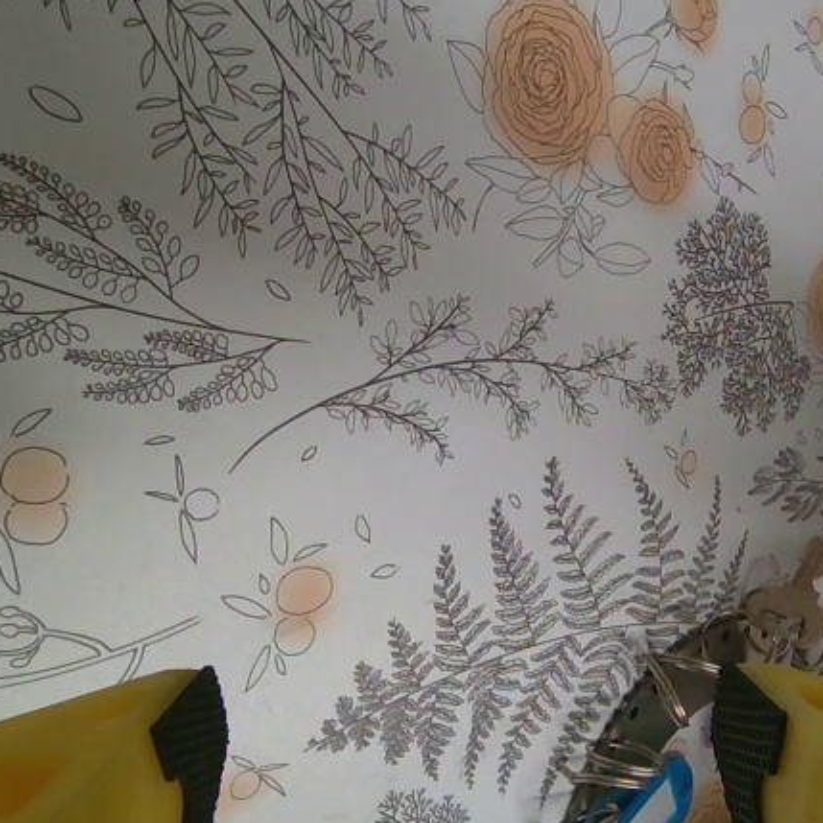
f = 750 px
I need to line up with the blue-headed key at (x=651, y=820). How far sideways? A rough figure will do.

right: 6 cm

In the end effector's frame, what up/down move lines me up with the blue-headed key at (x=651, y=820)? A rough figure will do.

down: 15 cm

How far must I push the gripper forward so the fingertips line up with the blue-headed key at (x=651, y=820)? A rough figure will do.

9 cm

